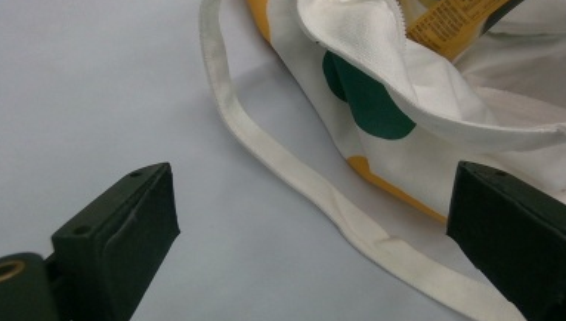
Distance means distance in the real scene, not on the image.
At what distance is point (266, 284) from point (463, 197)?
0.430ft

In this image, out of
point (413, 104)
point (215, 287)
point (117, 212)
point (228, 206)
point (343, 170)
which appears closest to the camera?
point (117, 212)

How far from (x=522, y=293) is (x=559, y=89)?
224mm

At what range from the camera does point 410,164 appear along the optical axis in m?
0.18

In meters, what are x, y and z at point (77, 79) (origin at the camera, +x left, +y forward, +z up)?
(0.135, 0.208, 0.053)

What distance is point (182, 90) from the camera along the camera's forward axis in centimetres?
22.4

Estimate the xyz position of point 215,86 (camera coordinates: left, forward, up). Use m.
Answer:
(0.040, 0.188, 0.043)

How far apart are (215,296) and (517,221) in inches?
6.04

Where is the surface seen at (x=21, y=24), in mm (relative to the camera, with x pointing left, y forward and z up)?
(176, 212, 92)

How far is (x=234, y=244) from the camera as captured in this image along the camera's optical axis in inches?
7.56

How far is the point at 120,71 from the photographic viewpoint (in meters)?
0.22

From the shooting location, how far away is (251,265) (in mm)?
190

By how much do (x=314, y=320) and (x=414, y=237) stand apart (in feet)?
0.30

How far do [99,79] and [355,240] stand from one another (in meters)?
0.20

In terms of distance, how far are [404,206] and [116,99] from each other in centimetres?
21.1

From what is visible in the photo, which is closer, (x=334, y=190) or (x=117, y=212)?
(x=117, y=212)

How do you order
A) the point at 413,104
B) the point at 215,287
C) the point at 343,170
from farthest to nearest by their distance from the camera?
1. the point at 343,170
2. the point at 215,287
3. the point at 413,104

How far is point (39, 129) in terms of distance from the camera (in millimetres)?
189

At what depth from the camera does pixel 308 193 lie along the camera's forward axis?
0.694 feet

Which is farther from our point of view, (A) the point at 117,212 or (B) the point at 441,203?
(B) the point at 441,203

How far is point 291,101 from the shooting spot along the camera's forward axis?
0.798 ft

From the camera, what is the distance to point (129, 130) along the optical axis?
203 mm

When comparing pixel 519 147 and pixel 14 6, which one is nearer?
pixel 519 147
